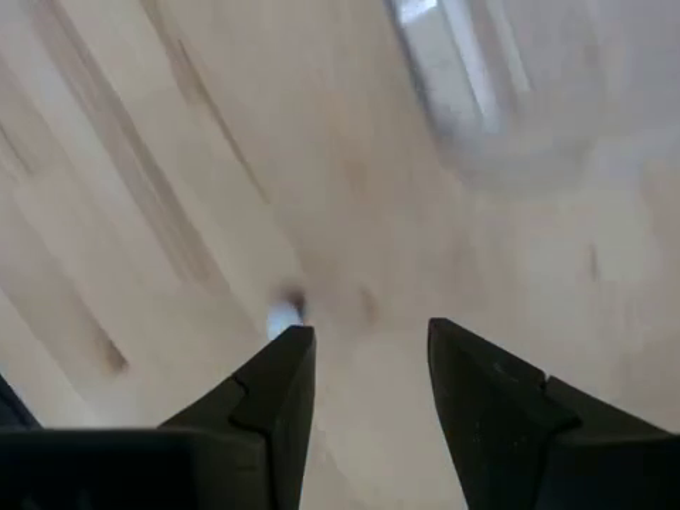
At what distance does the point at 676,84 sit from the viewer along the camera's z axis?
0.771ft

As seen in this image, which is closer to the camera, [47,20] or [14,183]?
[47,20]

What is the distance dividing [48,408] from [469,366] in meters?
0.34

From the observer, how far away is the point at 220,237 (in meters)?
0.27

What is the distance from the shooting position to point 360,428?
314 mm

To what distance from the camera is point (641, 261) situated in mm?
264

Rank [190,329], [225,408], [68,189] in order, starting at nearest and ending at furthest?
[225,408] → [68,189] → [190,329]

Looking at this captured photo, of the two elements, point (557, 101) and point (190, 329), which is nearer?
point (557, 101)

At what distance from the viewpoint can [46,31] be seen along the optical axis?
237mm

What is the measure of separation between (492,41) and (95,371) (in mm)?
317

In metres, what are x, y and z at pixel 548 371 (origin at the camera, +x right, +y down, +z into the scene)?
(0.131, 0.073, 0.290)

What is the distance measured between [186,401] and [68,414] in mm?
92

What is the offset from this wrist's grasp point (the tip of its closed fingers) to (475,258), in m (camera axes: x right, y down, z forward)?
(0.071, -0.017, 0.159)

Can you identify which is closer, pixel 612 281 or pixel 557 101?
pixel 557 101

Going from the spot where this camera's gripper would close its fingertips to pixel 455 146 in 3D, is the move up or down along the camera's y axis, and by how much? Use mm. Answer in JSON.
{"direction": "up", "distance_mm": 77}

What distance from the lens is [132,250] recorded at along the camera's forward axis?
27.5 cm

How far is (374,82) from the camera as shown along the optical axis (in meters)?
0.24

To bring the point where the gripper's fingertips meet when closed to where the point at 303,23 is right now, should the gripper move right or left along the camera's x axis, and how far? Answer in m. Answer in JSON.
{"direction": "left", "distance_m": 0.026}

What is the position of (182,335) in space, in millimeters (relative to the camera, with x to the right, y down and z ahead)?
(-102, 52, 293)

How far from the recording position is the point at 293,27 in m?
0.23

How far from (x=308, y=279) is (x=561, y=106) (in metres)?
0.17

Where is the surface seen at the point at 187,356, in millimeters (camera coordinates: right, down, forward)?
(-101, 67, 298)

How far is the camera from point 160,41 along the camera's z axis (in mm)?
237

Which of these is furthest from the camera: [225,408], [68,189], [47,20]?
[68,189]

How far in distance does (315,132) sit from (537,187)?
0.412ft

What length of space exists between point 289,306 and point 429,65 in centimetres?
15.8

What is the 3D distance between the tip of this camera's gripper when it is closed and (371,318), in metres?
0.18
